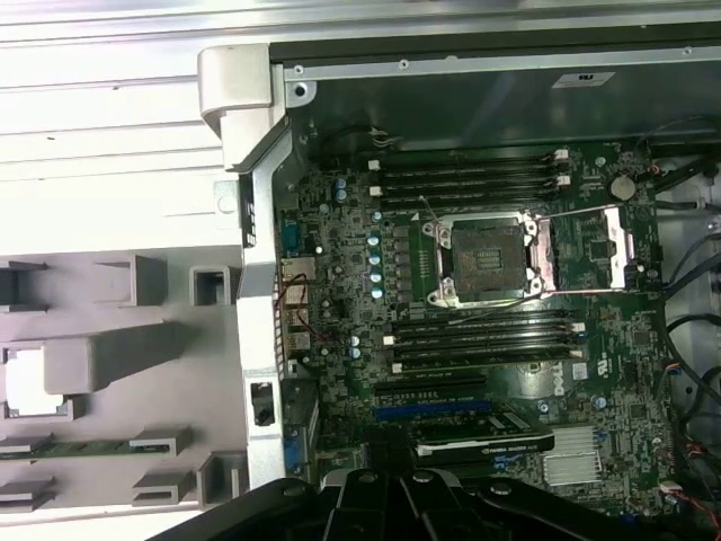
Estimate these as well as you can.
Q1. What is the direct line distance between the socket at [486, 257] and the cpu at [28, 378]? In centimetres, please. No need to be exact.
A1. 37 centimetres

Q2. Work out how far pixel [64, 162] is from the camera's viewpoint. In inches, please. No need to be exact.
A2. 15 inches

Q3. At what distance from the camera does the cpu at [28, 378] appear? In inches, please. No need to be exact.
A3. 14 inches

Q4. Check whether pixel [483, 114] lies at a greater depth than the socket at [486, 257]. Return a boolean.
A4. false

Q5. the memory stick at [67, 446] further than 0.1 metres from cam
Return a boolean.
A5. true

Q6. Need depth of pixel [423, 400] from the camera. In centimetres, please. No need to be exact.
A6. 35 centimetres

